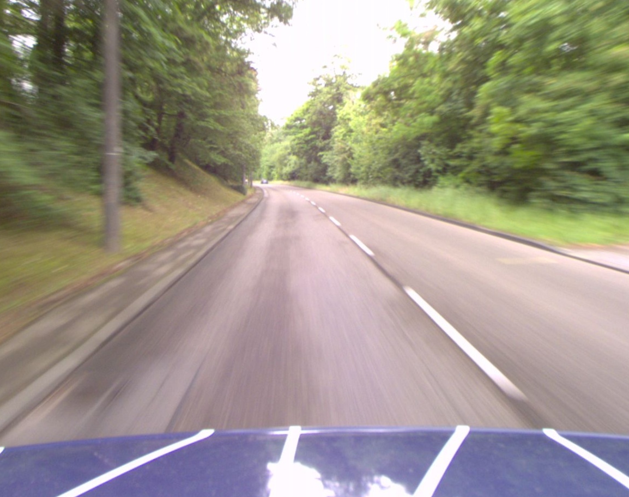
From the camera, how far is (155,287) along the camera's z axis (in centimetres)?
745

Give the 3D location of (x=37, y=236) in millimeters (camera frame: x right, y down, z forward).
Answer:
(-4834, -237, 8514)

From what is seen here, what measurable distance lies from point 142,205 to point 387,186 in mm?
16455

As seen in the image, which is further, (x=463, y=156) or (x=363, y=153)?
(x=363, y=153)

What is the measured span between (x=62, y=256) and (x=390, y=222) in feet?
39.0

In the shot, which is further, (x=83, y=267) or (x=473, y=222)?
(x=473, y=222)

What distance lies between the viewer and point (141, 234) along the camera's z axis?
38.4 feet

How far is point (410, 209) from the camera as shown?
2106cm

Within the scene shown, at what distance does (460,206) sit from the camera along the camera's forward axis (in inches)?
634

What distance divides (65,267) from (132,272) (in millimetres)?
1128

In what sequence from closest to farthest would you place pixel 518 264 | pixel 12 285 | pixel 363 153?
pixel 12 285
pixel 518 264
pixel 363 153

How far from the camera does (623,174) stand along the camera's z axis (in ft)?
36.5

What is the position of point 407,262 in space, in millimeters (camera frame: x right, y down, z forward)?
(1768, 226, 9703)

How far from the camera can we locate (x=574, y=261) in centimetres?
924

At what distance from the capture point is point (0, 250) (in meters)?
7.31

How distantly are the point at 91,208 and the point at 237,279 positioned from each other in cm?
533

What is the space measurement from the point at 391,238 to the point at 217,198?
1558 centimetres

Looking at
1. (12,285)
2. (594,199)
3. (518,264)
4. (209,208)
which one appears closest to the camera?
(12,285)

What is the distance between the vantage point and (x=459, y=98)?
19992 mm

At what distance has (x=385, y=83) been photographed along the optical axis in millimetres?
25664

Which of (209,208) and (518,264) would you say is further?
(209,208)

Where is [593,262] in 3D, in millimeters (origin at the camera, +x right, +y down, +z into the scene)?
(4852, 184, 8965)

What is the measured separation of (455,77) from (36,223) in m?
16.2
